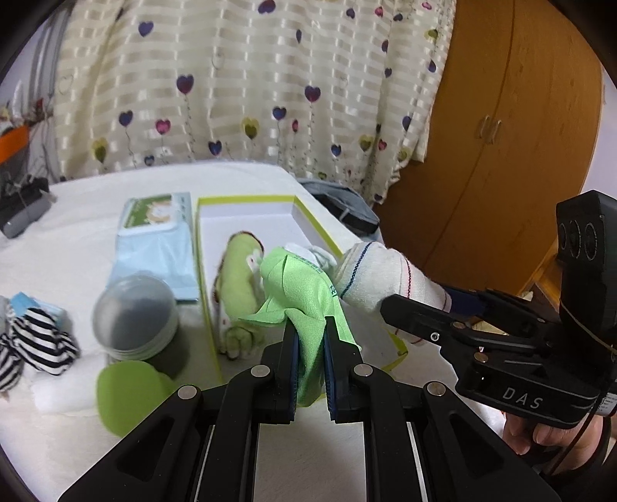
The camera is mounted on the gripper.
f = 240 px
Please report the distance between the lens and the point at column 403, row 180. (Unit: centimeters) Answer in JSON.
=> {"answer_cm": 95.8}
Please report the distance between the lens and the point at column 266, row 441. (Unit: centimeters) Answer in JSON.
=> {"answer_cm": 13.6}
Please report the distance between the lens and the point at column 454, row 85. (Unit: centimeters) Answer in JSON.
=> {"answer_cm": 60.5}
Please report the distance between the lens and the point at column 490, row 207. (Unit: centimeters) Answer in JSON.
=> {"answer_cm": 64.8}
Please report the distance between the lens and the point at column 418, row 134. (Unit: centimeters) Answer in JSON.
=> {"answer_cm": 79.8}
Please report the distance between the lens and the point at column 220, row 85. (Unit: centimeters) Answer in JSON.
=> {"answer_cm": 48.5}
